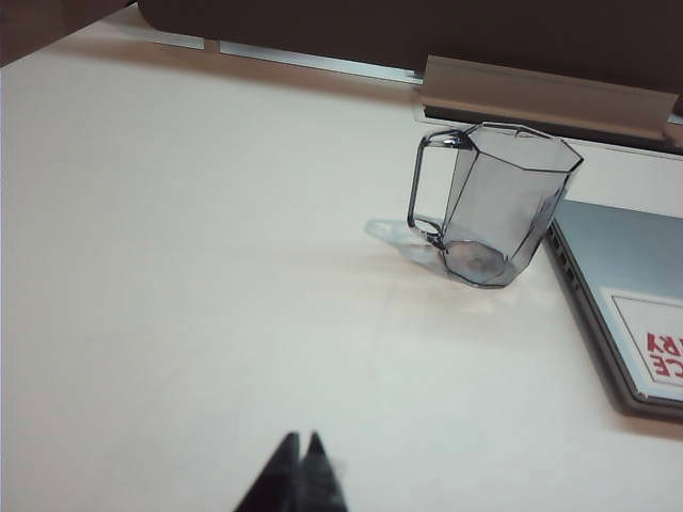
I need to know whether the cup is less than 21 centimeters from the hand's fingertips.
No

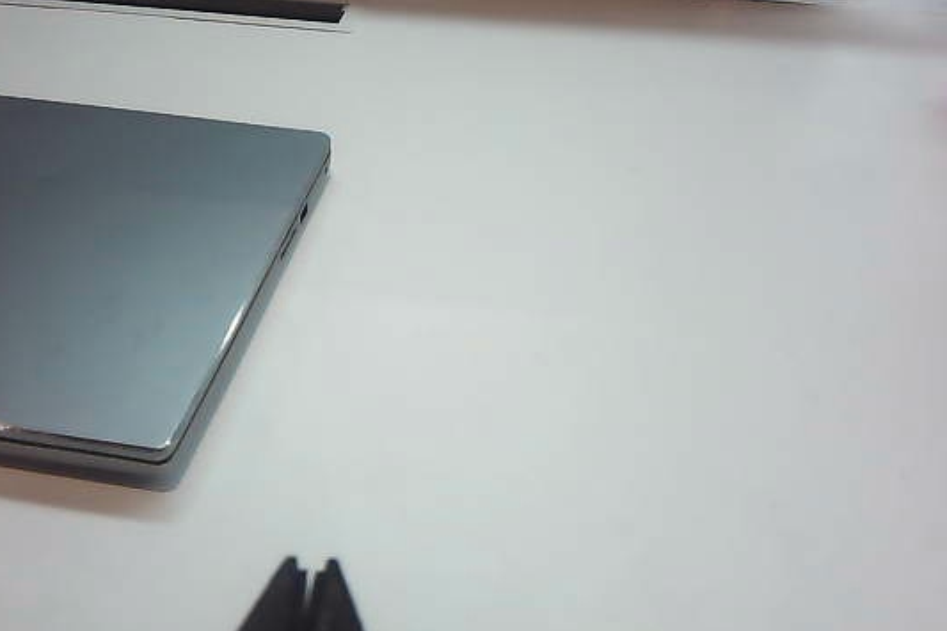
I need to know whether the laptop is less than 59 centimeters from the hand's fingertips.
Yes

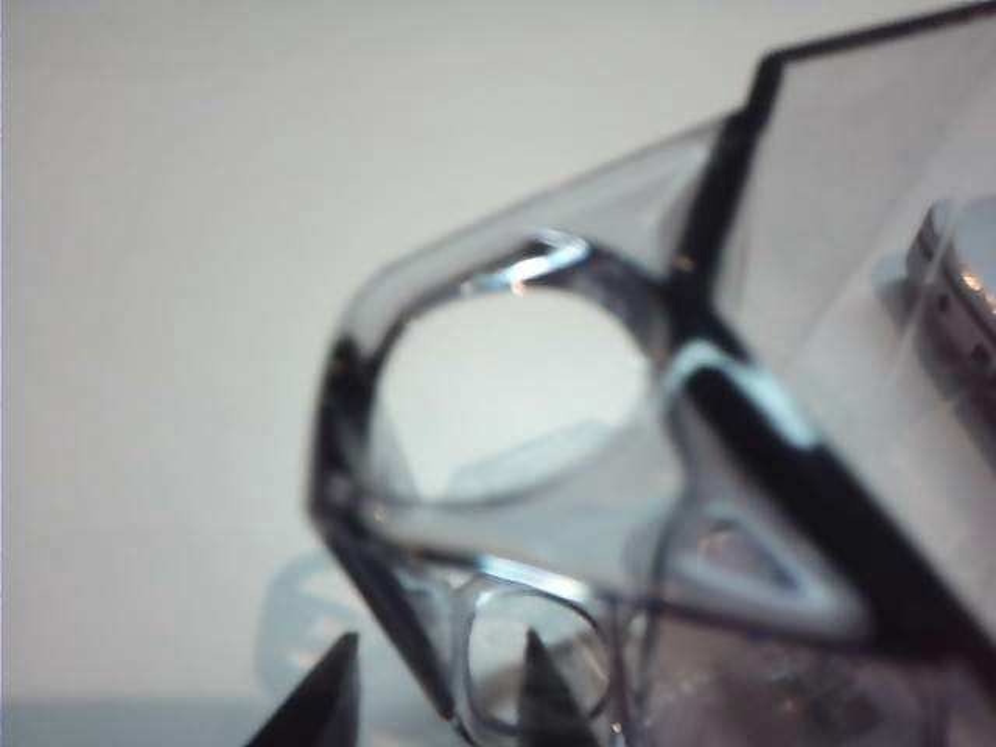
I need to know whether the handle near (350, 469) is less than 14 centimeters from the hand's fingertips.
Yes

